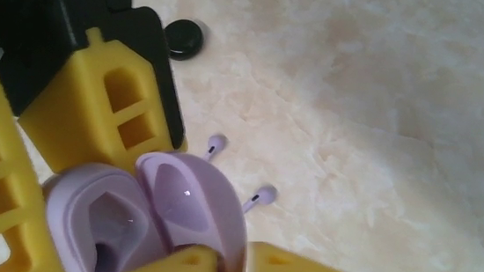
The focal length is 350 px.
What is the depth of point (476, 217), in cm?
29.0
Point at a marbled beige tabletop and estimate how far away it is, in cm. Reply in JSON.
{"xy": [372, 46], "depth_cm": 36.1}
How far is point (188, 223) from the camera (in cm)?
8.3
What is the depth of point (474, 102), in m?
0.325
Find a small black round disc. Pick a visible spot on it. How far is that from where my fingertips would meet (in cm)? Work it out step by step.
Where the fingertips would meet: at (233, 259), depth ~ 9.3 cm
Small black round disc: at (184, 37), depth ~ 37.7 cm
Ahead = object depth - fingertip depth = 37.7 - 9.3 = 28.4 cm
Right of the fingertips ~ -5.2 cm
Down from the fingertips ~ -13.5 cm
Total distance = sqrt(ahead**2 + right**2 + down**2) = sqrt(28.4**2 + (-5.2)**2 + (-13.5)**2) = 31.9 cm
